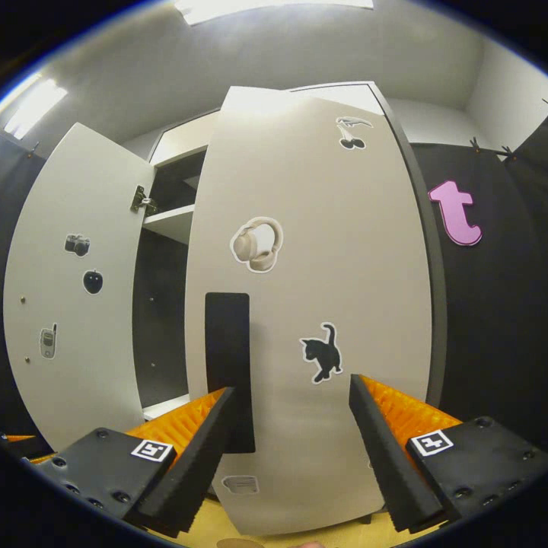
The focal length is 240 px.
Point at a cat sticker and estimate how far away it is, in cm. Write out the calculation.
Pixel: (322, 352)
Endpoints: (302, 357), (339, 349)
Apparent size = √((339 − 302)² + (357 − 349)²) = 38 px
Physical size ≈ 3.5 cm
Distance from the camera = focal length × physical size ÷ apparent size = 240 × 3.5 ÷ 38 = 22.1 cm
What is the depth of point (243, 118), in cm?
25.6
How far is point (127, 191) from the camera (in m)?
0.343
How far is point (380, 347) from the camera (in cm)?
21.6
